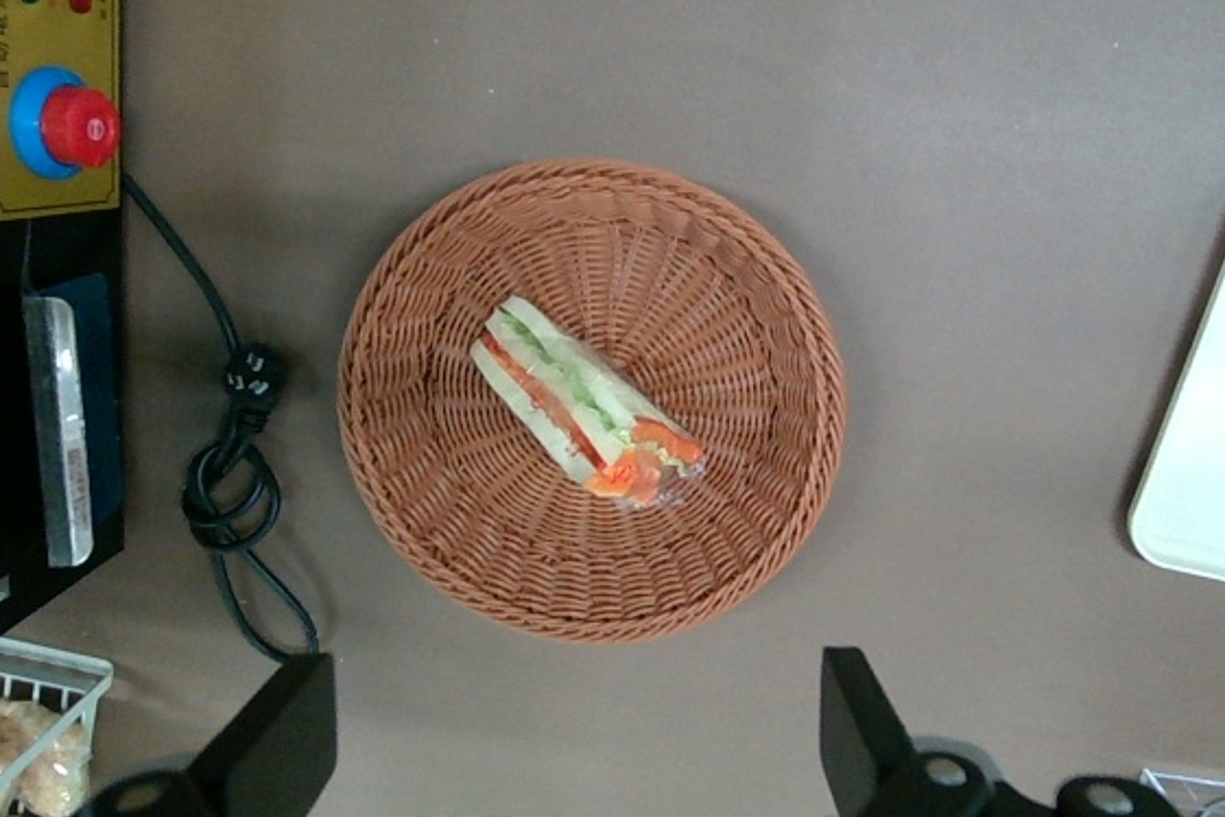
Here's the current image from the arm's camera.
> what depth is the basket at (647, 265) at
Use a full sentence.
The range from the camera to the basket at (647, 265) is 0.512 metres.
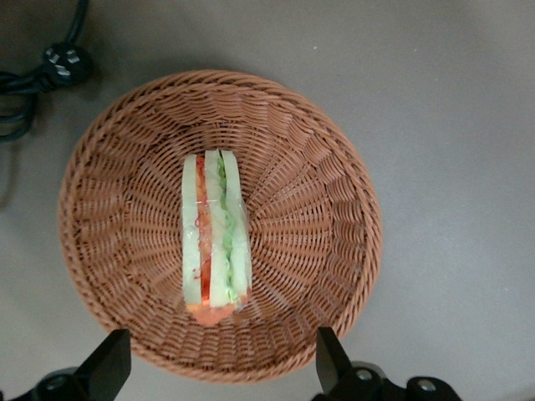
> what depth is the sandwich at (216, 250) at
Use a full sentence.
The range from the camera to the sandwich at (216, 250) is 0.249 metres.
